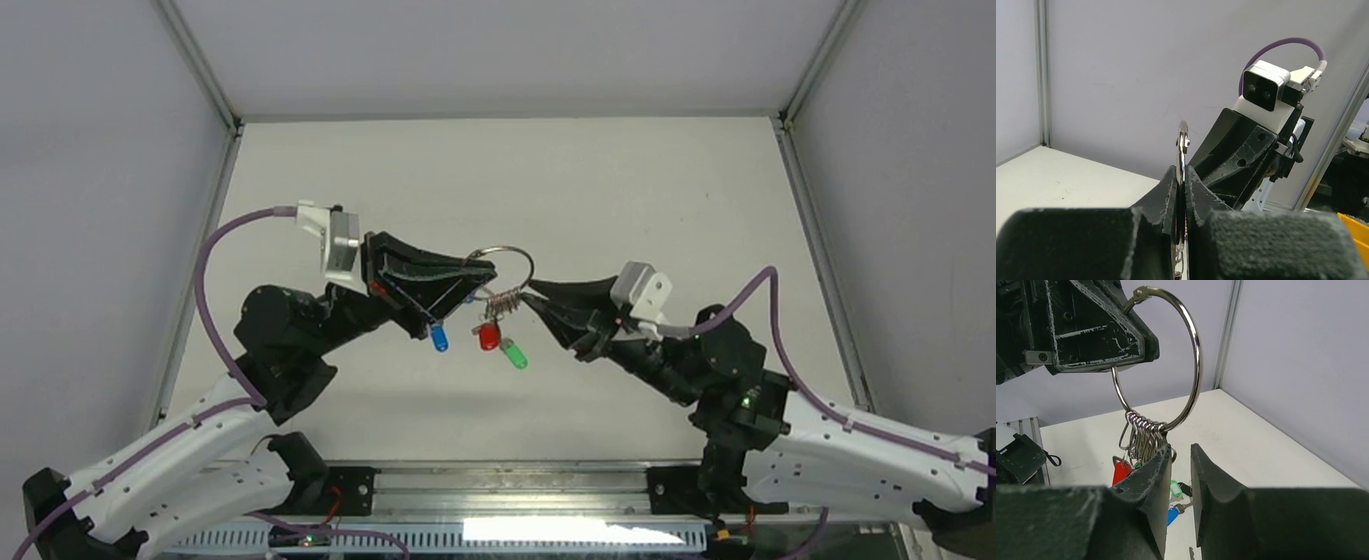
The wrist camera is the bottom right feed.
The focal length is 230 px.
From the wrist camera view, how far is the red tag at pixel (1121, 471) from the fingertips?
About 6.5 centimetres from the red tag at pixel (1121, 471).
